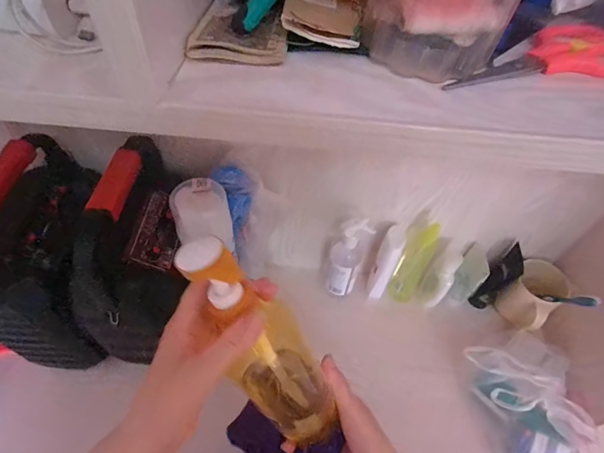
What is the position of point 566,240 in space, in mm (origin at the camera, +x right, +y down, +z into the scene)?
(437, 24, 610)

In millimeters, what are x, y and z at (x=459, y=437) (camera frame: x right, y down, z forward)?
(247, 332, 576)

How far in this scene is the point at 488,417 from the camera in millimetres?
564

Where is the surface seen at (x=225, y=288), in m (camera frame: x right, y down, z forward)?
(-0.056, 0.045, 0.260)

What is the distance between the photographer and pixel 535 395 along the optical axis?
0.521 m

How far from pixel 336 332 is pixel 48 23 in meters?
0.661

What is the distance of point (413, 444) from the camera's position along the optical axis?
0.604 metres

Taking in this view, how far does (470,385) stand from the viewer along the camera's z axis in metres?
0.598

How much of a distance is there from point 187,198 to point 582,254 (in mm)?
626

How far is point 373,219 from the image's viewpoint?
0.610 metres

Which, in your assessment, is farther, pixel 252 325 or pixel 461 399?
pixel 461 399

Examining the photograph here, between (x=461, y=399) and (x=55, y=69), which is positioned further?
(x=461, y=399)

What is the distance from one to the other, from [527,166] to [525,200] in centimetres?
41.9

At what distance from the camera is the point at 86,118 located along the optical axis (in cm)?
17.2

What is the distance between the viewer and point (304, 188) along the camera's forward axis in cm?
56.3

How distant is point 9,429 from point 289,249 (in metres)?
0.598

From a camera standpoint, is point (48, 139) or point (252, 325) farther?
point (48, 139)

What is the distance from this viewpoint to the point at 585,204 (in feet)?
1.781

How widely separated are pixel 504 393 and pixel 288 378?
393 millimetres

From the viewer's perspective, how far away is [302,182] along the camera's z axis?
552 mm

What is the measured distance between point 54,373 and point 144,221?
44.5 centimetres

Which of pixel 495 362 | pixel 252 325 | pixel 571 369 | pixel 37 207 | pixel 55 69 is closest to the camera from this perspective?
pixel 55 69

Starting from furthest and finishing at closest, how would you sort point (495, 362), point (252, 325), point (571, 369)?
1. point (571, 369)
2. point (495, 362)
3. point (252, 325)
